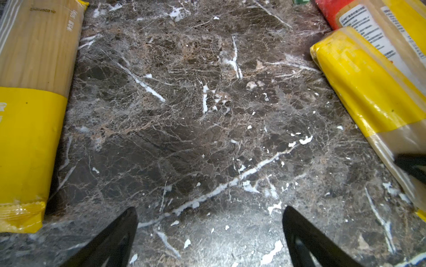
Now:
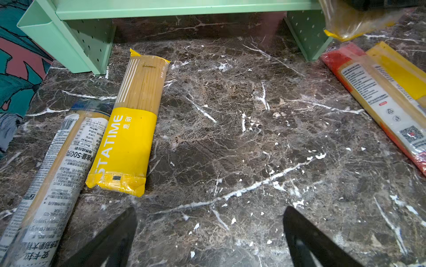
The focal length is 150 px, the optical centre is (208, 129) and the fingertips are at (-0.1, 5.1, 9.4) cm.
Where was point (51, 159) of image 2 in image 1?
out of view
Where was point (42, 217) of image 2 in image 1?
out of view
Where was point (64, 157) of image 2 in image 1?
out of view
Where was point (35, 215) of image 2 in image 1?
out of view
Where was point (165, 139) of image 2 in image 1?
[83, 133]
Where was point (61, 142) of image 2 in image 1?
out of view
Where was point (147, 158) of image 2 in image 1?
[47, 169]
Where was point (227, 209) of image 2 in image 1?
[178, 228]
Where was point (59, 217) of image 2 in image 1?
out of view
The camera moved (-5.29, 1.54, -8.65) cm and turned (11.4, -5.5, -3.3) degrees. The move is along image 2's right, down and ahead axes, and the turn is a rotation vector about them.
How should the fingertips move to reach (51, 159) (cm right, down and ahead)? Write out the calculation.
Match in image 1: out of view, so can't triangulate
Depth by eye ≈ 22.1 cm
Right of the camera = (x - centre x) * depth / focal length = (51 - 208) * 22.1 / 150 = -23.1 cm
Down from the camera = (y - centre y) * depth / focal length = (159 - 129) * 22.1 / 150 = 4.4 cm
From the fingertips = (right, down, depth) - fingertips = (-23.1, 4.4, 22.1) - (-0.1, 5.1, 9.4) = (-23.0, -0.7, 12.7) cm
If I closed now, would that point be between the fingertips? no
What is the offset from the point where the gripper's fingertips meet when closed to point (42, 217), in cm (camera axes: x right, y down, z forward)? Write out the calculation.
Match in image 1: out of view, so can't triangulate
Depth by eye ≈ 19.1 cm
Right of the camera ≈ -21.3 cm
Down from the camera ≈ 10.6 cm
From the fingertips = (right, down, depth) - fingertips = (-21.3, 10.6, 19.1) - (-0.1, 5.1, 9.4) = (-21.2, 5.5, 9.7) cm
If I closed now, would that point be between the fingertips? no
